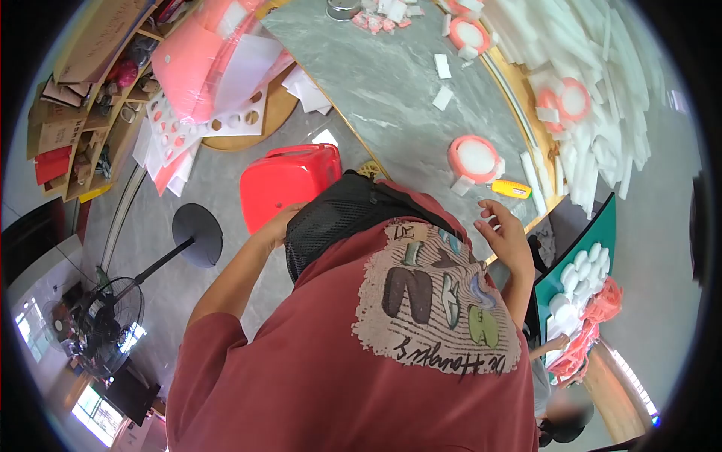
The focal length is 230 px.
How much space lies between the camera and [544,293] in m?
0.592

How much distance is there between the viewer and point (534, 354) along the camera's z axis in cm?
68.0

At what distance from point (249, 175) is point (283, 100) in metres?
0.567

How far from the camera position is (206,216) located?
1.251 m

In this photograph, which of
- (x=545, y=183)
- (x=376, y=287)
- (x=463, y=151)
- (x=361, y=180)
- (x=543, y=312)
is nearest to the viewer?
(x=376, y=287)

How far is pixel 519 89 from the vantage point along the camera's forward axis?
15.65 inches

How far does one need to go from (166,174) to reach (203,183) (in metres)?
0.274

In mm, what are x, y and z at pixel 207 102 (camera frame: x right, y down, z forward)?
(-607, -525, 698)

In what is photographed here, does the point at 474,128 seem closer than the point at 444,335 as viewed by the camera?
No

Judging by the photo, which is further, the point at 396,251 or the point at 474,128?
the point at 474,128

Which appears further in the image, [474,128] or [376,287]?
[474,128]

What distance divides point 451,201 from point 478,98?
0.253 m

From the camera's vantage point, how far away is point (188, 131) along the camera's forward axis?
3.041ft

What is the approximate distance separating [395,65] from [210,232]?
4.681ft

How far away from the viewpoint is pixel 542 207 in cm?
47.4

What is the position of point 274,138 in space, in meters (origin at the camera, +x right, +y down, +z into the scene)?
(-0.421, -0.481, 1.096)

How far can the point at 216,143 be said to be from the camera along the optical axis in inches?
41.22

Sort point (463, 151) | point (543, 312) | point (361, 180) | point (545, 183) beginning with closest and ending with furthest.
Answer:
point (361, 180) < point (463, 151) < point (545, 183) < point (543, 312)

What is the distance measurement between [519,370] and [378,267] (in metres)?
0.178

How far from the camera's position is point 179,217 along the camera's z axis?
1243 millimetres

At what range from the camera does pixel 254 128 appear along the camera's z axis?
3.451ft

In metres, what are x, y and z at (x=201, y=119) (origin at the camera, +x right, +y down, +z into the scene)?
(-0.668, -0.481, 0.755)

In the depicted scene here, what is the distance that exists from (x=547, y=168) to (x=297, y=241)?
667 mm
